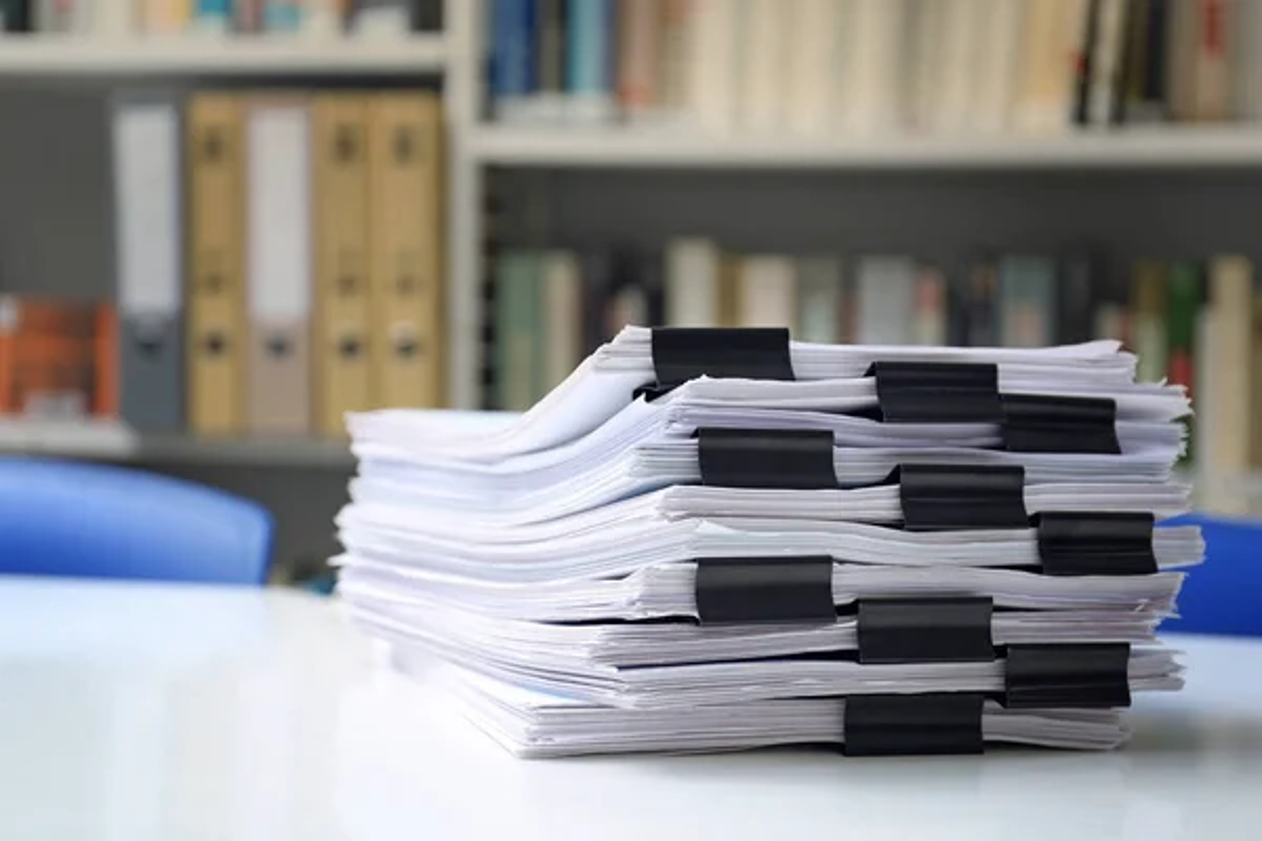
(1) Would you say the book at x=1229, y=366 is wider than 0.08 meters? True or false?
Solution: False.
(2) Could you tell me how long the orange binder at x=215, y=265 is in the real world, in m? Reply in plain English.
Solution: Judging from the image, the orange binder at x=215, y=265 is about 0.30 meters long.
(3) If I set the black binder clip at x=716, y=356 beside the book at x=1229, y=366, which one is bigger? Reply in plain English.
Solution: Going by longest dimension, the larger of the black binder clip at x=716, y=356 and the book at x=1229, y=366 is the book.
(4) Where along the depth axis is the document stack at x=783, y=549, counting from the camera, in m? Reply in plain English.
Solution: Seen from the camera, the document stack at x=783, y=549 lies at a depth of 0.97 meters.
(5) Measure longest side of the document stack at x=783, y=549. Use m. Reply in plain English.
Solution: The real-world length of the document stack at x=783, y=549 comes to approximately 0.34 meters.
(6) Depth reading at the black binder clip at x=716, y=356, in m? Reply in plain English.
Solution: The black binder clip at x=716, y=356 is at a depth of 0.98 meters.
